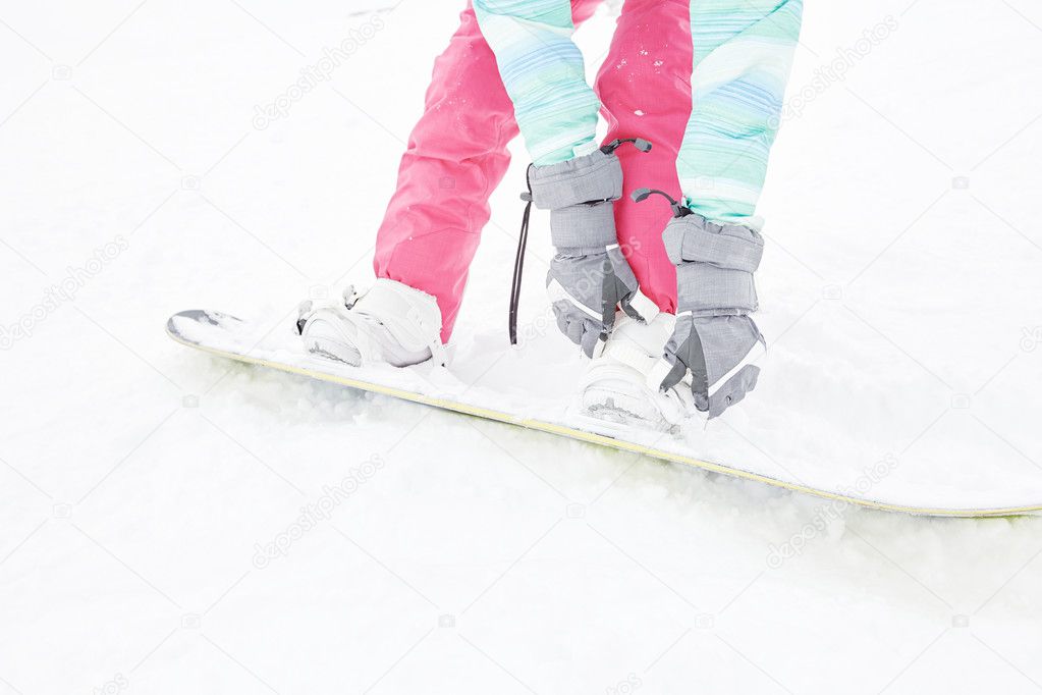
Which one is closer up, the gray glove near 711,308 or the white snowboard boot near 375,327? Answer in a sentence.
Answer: The gray glove is nearer.
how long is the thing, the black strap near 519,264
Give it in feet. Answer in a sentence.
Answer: I make the black strap near 519,264 about 0.9 feet.
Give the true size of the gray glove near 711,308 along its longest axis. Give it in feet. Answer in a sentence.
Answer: I make the gray glove near 711,308 about 0.9 feet.
